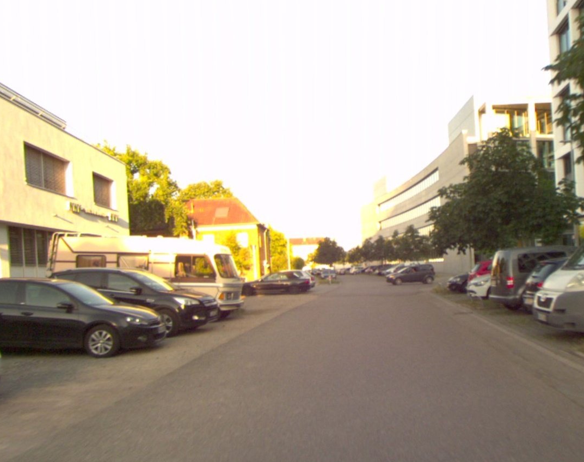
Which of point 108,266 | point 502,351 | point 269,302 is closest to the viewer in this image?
point 502,351

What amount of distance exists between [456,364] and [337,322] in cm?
694

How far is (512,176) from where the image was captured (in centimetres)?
1551

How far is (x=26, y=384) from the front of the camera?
802 cm

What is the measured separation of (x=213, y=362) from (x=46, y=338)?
3104mm

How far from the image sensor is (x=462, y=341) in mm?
10209

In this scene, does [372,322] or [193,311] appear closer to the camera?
[193,311]

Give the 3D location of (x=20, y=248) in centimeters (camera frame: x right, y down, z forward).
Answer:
(-1127, 83, 2209)

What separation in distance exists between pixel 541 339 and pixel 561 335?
5.32 feet

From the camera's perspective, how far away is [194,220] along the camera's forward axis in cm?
4768

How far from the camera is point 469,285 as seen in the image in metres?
18.4

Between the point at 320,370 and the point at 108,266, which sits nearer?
the point at 320,370

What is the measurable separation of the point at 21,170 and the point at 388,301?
16180mm

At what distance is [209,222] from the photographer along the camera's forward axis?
4827 centimetres

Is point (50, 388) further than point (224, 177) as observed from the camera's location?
No

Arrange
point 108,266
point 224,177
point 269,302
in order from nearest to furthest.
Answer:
point 108,266
point 269,302
point 224,177

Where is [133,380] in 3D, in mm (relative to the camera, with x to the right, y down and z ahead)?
(-2460, 2379, 7960)

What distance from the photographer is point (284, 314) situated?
18.0 m

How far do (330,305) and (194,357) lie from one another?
431 inches

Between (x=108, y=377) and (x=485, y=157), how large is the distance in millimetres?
12678

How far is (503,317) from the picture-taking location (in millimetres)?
13360

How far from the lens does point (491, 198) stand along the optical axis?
1517 centimetres

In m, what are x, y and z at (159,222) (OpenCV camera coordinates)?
(-10.52, -0.59, 41.71)
